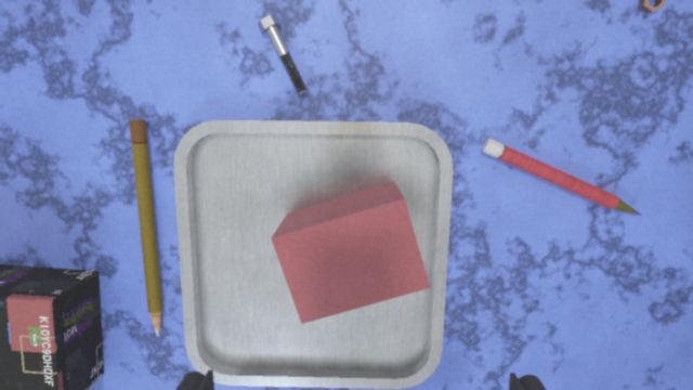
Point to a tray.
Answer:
(245, 272)

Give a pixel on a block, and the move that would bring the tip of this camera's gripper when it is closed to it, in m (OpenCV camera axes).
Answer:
(350,252), offset (-0.002, -0.026, 0.070)

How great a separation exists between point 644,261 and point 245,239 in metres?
0.22

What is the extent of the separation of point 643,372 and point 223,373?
9.68 inches

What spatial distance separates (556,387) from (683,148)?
0.497ft

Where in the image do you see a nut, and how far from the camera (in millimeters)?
(648, 8), 204 millimeters

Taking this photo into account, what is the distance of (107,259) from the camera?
9.38 inches

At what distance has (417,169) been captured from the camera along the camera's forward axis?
0.22 m

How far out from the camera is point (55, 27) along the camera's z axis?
0.704ft

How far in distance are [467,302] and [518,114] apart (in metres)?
0.11

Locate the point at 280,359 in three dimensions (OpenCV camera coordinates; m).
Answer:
(-0.038, 0.096, 0.245)

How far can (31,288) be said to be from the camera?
0.21 meters

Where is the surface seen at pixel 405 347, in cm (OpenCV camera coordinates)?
(3.4, 8.8, 24.2)

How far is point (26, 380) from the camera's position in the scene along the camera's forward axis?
20.9 cm

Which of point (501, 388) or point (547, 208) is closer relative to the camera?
point (547, 208)

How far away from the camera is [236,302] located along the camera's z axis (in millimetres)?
239

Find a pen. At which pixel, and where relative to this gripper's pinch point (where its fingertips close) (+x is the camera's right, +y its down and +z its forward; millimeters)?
(146, 220), offset (-111, -38, 112)

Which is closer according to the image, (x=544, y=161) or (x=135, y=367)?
(x=544, y=161)

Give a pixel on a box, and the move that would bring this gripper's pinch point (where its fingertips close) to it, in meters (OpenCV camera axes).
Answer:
(50, 328), offset (-0.148, 0.013, 0.090)

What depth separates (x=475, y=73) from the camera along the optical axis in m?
0.22

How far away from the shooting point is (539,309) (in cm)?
24.0

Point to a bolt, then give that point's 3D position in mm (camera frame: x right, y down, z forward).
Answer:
(282, 50), at (-32, -72, 208)
